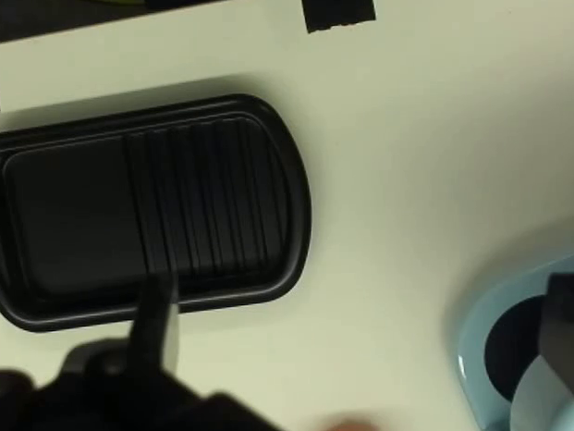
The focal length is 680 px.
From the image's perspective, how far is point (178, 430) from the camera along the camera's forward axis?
0.091 metres

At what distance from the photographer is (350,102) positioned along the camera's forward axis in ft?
1.697

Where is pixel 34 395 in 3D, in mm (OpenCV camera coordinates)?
(-41, 30, 108)

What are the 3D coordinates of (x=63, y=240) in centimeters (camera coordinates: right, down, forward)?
(-18.1, 2.1, 53.4)

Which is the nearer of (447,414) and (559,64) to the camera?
(559,64)

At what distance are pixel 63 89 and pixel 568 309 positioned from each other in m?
0.451

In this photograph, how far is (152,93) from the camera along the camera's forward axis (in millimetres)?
518

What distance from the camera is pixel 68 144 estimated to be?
0.519 m

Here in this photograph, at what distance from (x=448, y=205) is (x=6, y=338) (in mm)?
374

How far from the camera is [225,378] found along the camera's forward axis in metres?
0.553

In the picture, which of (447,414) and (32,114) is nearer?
(32,114)

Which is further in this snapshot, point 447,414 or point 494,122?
point 447,414

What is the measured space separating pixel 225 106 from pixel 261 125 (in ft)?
0.100

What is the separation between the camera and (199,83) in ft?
1.694

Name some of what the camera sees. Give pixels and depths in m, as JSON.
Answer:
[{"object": "black pan", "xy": [140, 212], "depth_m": 0.529}]

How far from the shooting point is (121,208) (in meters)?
0.528

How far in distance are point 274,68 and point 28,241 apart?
0.242 meters

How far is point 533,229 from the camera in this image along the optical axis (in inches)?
20.88
